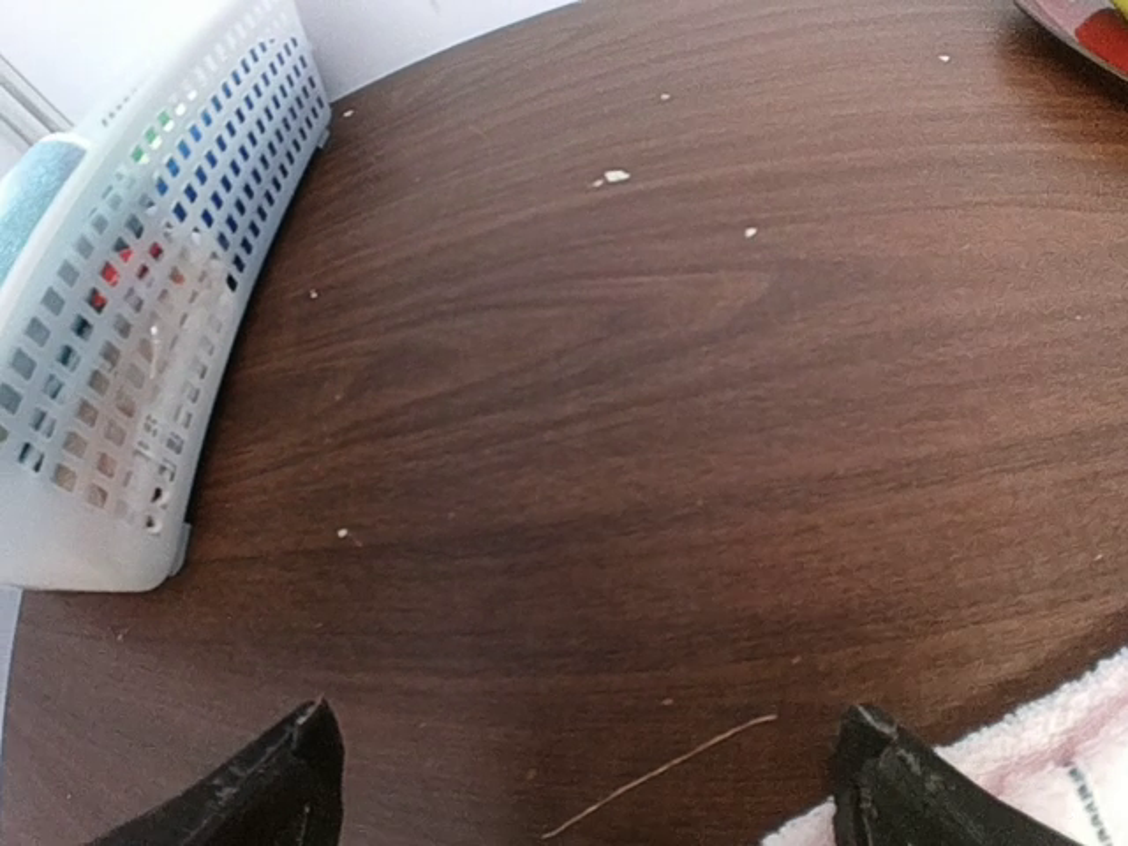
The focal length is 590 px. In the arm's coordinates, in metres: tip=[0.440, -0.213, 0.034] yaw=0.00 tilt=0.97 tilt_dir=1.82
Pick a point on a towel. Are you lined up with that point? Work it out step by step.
Towel: pixel (1054, 756)
Spot straight below the gripper: (621, 746)
Offset right in the picture: about 0.088 m
Offset up in the picture: about -0.013 m
Picture right, in the arm's axes = (cos(yaw), sin(yaw)) = (cos(0.00), sin(0.00)) = (1.000, 0.000)
Picture up, in the arm's axes = (-sin(yaw), cos(yaw)) = (0.000, 1.000)
Move = offset right * picture right + offset up * picture up = 0.088 * (1.000, 0.000) + (-0.013) * (0.000, 1.000) = (0.088, -0.013) m
New position = tip + move = (0.440, -0.213) + (0.088, -0.013) = (0.528, -0.226) m
Distance to move = sqrt(0.088^2 + (-0.013)^2) = 0.089 m
Lined up (within 0.02 m)? 0.089 >= 0.02, so no
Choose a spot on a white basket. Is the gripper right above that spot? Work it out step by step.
White basket: pixel (127, 286)
Spot straight below the gripper: (621, 746)
Offset right in the picture: about -0.140 m
Offset up in the picture: about 0.116 m
Picture right, in the arm's axes = (cos(yaw), sin(yaw)) = (cos(0.00), sin(0.00)) = (1.000, 0.000)
Picture up, in the arm's axes = (-sin(yaw), cos(yaw)) = (0.000, 1.000)
Move = offset right * picture right + offset up * picture up = -0.140 * (1.000, 0.000) + 0.116 * (0.000, 1.000) = (-0.140, 0.116) m
New position = tip + move = (0.440, -0.213) + (-0.140, 0.116) = (0.300, -0.097) m
Distance to move = sqrt((-0.140)^2 + 0.116^2) = 0.182 m
Lined up (within 0.02 m)? 0.182 >= 0.02, so no
